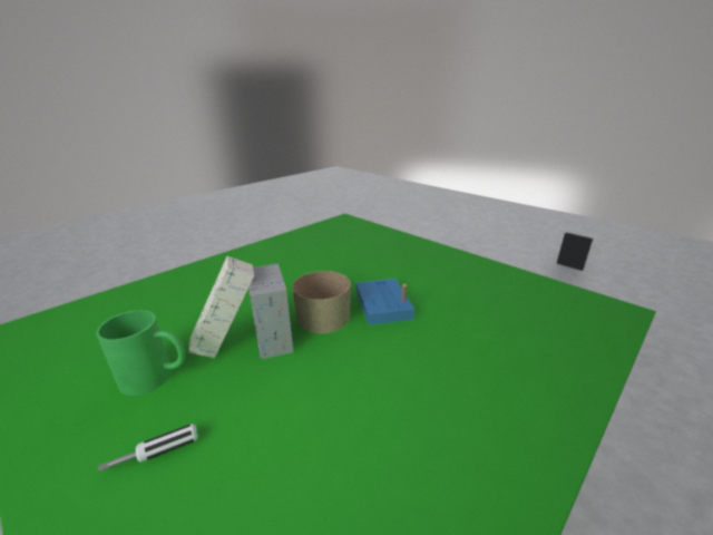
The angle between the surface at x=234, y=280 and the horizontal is 90 degrees.
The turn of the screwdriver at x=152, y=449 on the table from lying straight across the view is 28 degrees.
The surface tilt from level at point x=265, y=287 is 1 degree.
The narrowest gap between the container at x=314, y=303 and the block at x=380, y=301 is 3.0 cm.
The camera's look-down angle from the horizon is 27 degrees.
